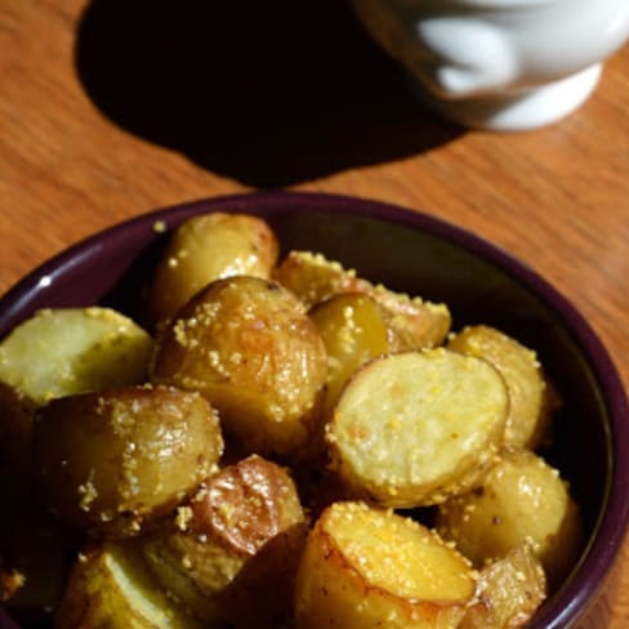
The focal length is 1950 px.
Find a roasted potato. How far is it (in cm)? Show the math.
Position in the image: (123, 455)
Edges: (39, 477), (219, 429)
Apparent size = √((219 − 39)² + (477 − 429)²) = 186 px
Actual size ≈ 3.7 cm
Depth = focal length × actual size / apparent size = 1950 × 3.7 / 186 = 38.8 cm
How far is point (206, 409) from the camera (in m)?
0.396
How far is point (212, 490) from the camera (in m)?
0.392
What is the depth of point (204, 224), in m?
0.452
